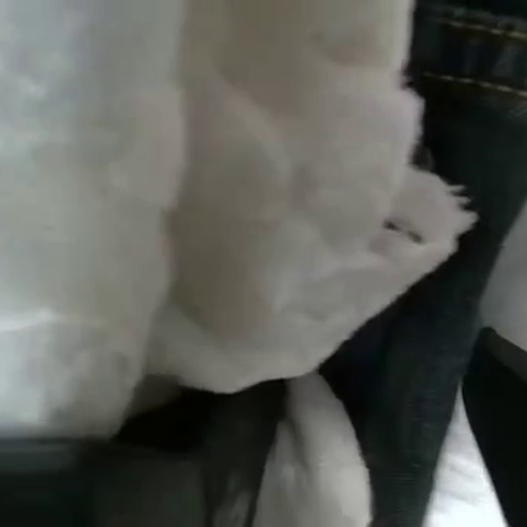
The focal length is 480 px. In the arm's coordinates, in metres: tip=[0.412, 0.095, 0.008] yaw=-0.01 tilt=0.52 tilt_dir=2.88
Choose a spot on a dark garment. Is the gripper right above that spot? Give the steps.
Dark garment: pixel (492, 66)
Going straight down, the gripper lands at: (365, 346)
Offset right in the image ≈ 0.023 m
Offset up in the image ≈ 0.058 m
Image right, in the arm's axes = (cos(yaw), sin(yaw)) = (cos(-0.01), sin(-0.01)) = (1.000, -0.010)
Image up, in the arm's axes = (-sin(yaw), cos(yaw)) = (0.010, 1.000)
Move = offset right · image right + offset up · image up = 0.023 · (1.000, -0.010) + 0.058 · (0.010, 1.000) = (0.024, 0.058) m
Goal = tip + move = (0.412, 0.095) + (0.024, 0.058) = (0.436, 0.153) m
Distance to move = √(0.024² + 0.058²) = 0.063 m
Lined up (within 0.02 m)? 0.063 ≥ 0.02, so no
